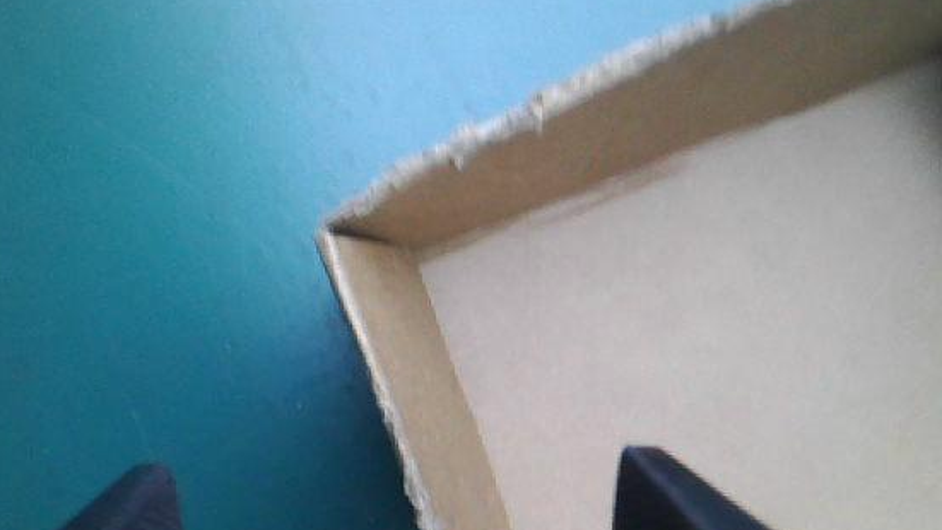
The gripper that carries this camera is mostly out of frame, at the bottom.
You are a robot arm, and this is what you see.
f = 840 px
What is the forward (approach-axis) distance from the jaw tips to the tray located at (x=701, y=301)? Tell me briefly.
It's 0.178m.
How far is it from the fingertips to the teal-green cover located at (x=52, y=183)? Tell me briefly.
That's about 0.233m.
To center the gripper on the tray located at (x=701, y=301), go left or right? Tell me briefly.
Should be right.
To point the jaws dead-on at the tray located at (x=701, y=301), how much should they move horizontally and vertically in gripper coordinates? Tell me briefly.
Move the gripper 0.111m to the right and 0.037m down.
